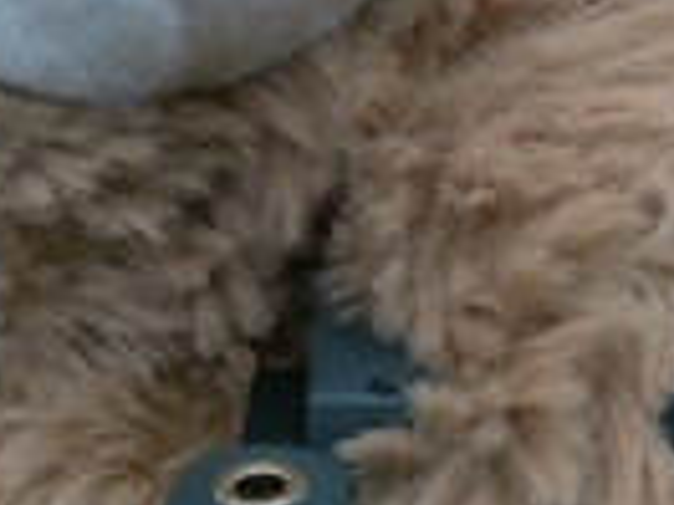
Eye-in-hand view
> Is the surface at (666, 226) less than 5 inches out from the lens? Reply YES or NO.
YES
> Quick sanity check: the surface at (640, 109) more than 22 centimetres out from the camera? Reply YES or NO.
NO
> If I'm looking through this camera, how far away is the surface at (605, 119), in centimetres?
8.8 centimetres
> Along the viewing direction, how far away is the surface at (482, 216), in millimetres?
86 millimetres
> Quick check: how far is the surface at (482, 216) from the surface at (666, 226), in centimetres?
1.4 centimetres
